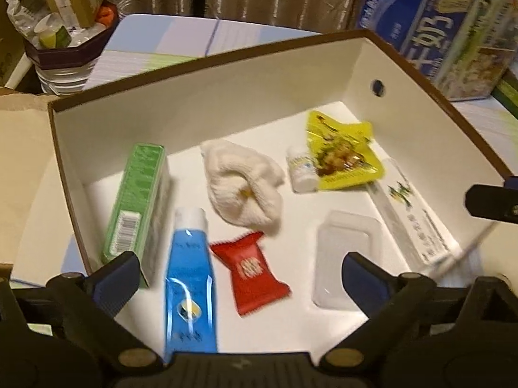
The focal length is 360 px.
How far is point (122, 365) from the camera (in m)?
0.057
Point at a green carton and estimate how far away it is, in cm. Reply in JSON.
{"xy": [136, 196], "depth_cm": 27.7}
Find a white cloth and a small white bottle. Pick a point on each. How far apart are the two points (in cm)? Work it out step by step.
White cloth: at (245, 182), depth ≈ 30.5 cm
Small white bottle: at (301, 169), depth ≈ 35.3 cm
Offset across the image ≈ 5.8 cm
Depth offset = 35.3 - 30.5 = 4.8 cm
Total distance = √(offset across the image² + depth offset²) = √(5.8² + 4.8²) = 7.5 cm
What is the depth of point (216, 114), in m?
0.359
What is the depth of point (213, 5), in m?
1.400
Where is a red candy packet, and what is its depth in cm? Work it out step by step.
Pixel: (250, 280)
Edges: (235, 239), (266, 305)
Span in the image = √((266 - 235)² + (305 - 239)²) = 73 px
True span ≈ 6.3 cm
Depth = focal length × true span / span in the image = 360 × 6.3 / 73 = 31.1 cm
